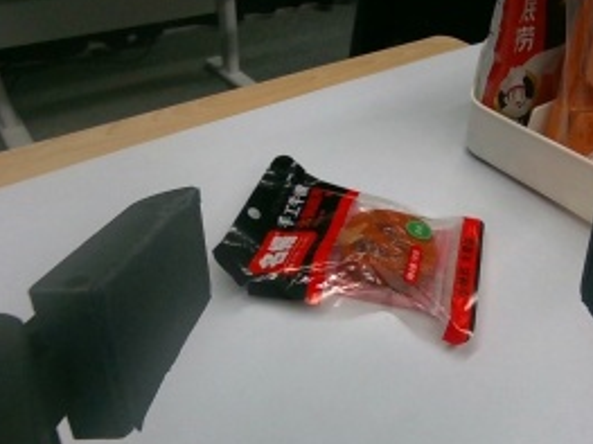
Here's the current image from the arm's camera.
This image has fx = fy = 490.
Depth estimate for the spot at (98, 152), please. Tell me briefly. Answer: Measured from the camera, the spot at (98, 152) is 41.1 cm away.
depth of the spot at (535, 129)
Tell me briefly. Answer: Looking through the camera, the spot at (535, 129) is about 35.2 cm away.
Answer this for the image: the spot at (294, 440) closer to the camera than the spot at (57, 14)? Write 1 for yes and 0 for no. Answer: 1
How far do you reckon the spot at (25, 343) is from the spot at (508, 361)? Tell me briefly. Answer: Measured point to point, the spot at (25, 343) and the spot at (508, 361) are 24.6 cm apart.
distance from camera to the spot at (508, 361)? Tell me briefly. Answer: The estimated depth of the spot at (508, 361) from the camera is 25.2 cm.
